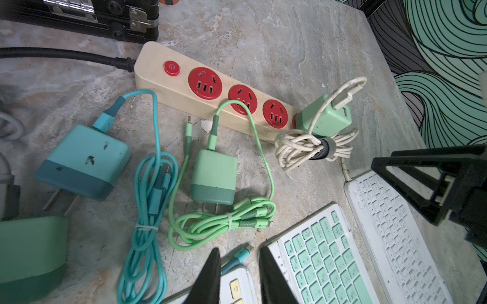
With 5in more along my pointing direction, would I still be short of the mint keyboard at (327, 277)? Return a boolean.
false

The distance from the gripper fingertips to the teal connector at (104, 122) is what? [inches] Number only.
5.8

In which direction and by how much should the end effector translate sideways to align with the power strip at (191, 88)? [inches]
2.0 left

Is the mint keyboard at (327, 277) on the left or right of the gripper as seen in the photo?
right

